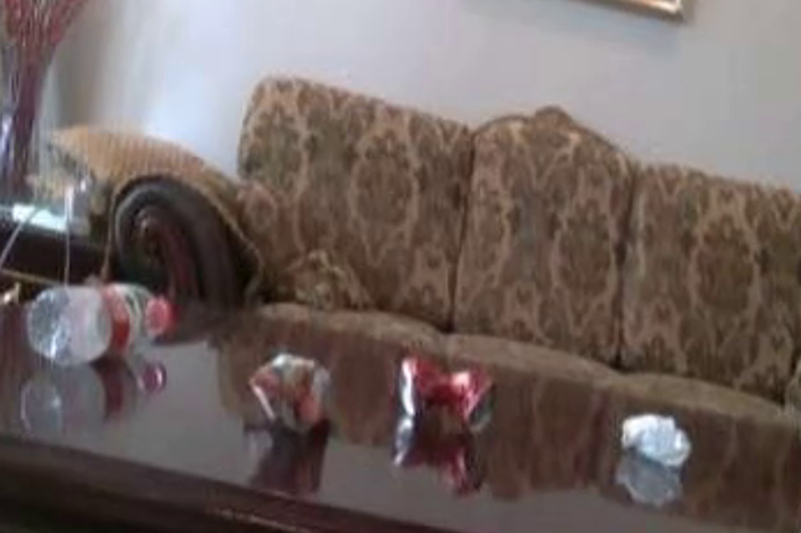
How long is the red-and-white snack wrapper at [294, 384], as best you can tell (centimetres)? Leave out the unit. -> 7
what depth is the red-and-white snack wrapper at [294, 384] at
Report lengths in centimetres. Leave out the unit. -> 72
